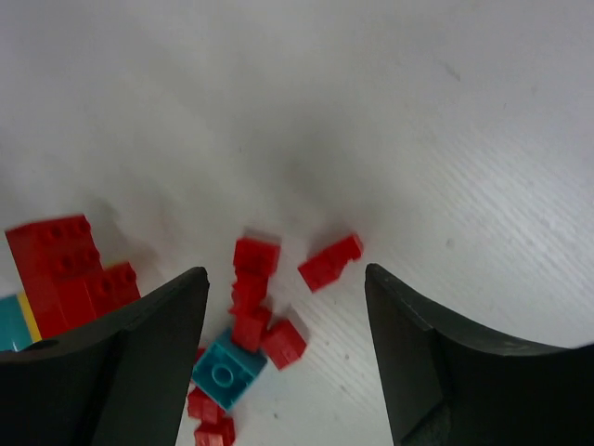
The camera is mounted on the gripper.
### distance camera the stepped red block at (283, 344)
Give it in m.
About 0.200 meters from the camera.

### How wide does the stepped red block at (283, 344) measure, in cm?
About 2.0 centimeters, judging by the image.

